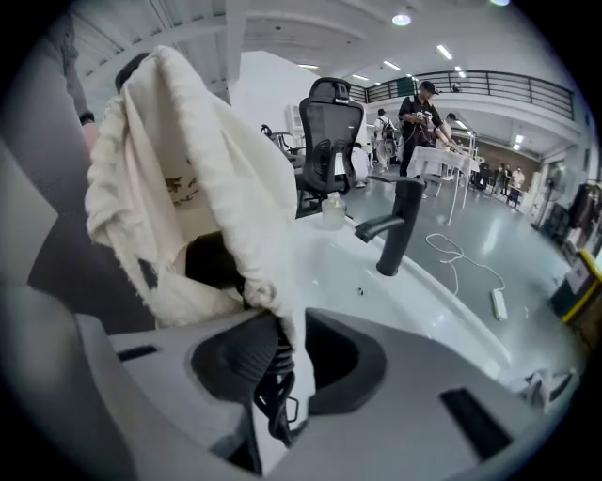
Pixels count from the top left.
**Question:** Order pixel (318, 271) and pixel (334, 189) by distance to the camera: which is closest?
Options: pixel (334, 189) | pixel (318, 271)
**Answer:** pixel (318, 271)

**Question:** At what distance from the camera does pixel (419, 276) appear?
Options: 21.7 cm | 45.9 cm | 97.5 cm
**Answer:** 21.7 cm

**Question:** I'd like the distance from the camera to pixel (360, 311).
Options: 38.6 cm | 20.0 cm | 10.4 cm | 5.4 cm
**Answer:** 20.0 cm

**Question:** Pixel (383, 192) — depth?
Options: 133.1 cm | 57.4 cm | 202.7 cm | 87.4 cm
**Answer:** 202.7 cm

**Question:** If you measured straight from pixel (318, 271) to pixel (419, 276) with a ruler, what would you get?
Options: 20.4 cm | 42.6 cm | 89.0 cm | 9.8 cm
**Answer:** 20.4 cm

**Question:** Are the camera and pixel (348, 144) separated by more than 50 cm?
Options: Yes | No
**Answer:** Yes

